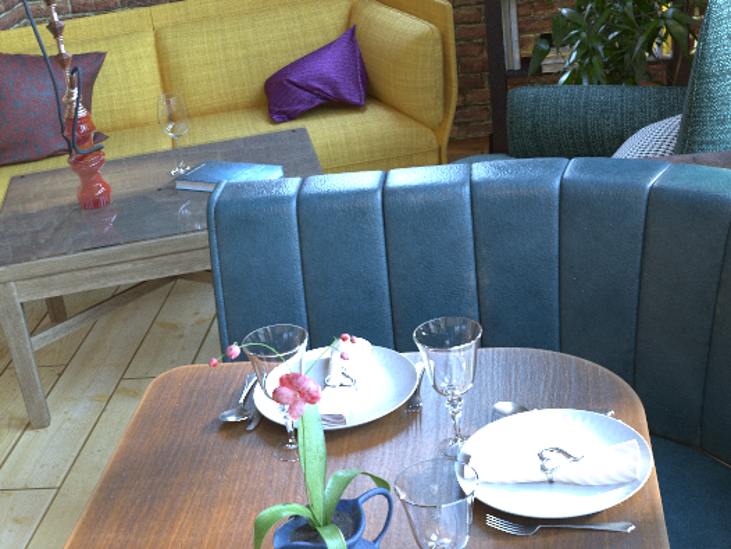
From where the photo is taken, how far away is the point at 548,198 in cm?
233

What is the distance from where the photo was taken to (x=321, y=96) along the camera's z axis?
4.35m

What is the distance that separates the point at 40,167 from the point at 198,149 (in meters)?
0.74

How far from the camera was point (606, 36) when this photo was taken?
11.4 feet

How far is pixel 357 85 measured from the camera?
172 inches

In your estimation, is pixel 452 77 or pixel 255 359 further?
pixel 452 77

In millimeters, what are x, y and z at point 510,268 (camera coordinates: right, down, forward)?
(278, -10, 2359)

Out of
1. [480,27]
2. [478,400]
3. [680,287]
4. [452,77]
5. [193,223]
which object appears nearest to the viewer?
[478,400]

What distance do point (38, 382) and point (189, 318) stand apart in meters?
0.69

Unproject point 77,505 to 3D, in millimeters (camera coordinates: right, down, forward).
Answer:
(-709, 568, 2986)

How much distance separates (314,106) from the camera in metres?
4.34

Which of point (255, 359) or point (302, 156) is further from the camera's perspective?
point (302, 156)

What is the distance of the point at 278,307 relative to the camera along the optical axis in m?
2.44

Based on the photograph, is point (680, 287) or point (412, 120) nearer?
point (680, 287)

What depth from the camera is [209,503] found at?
5.76ft

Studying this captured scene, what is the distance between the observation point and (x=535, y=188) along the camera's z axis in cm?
233

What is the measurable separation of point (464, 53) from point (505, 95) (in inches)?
15.0

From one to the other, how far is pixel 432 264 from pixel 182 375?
55cm

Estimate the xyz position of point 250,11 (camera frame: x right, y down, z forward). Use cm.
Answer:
(-44, -99, 466)

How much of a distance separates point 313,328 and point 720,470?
0.81 metres

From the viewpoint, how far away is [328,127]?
4.24 m

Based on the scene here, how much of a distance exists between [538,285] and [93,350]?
1837mm

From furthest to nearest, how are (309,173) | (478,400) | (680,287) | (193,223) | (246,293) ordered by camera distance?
(309,173) > (193,223) > (246,293) > (680,287) > (478,400)
